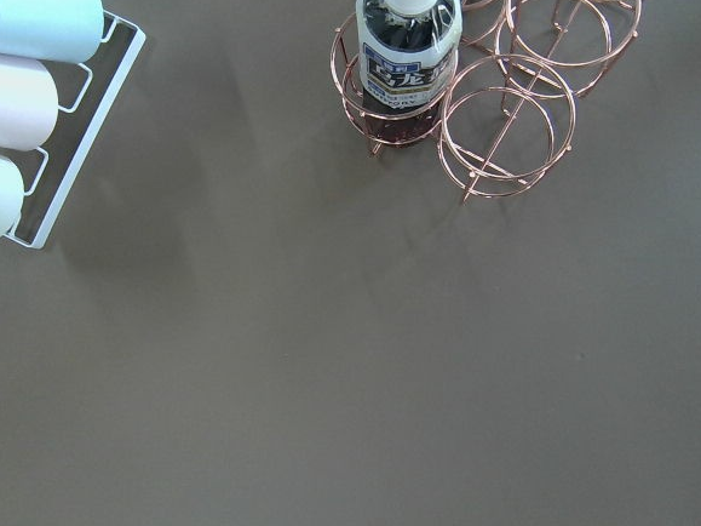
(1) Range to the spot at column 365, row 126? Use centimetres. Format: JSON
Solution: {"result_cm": 46.3}
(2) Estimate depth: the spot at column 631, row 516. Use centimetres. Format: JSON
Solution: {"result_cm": 44.8}
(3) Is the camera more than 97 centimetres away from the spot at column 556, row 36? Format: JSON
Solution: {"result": false}
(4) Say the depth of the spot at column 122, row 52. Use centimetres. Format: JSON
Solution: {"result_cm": 51.7}
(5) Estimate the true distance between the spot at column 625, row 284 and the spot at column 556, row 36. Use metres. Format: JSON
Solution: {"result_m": 0.219}
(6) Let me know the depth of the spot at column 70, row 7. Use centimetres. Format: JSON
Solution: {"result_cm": 41.6}
